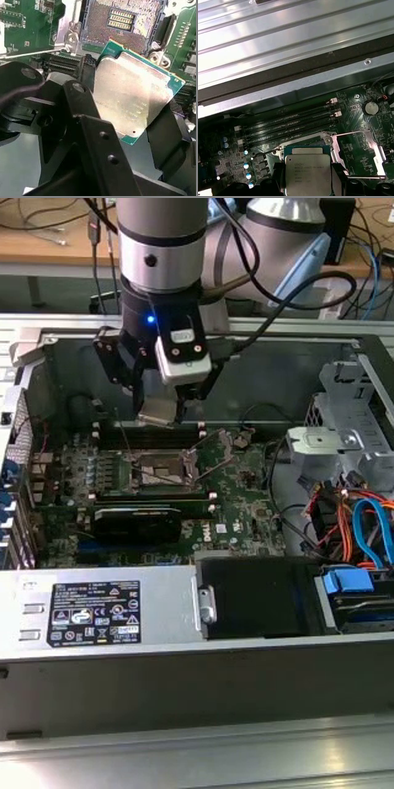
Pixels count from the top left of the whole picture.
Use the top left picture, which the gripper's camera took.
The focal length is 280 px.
point (144, 61)/point (20, 21) closer to camera: point (144, 61)
point (88, 146)/point (37, 145) closer to camera: point (88, 146)
point (89, 105)/point (168, 53) closer to camera: point (89, 105)
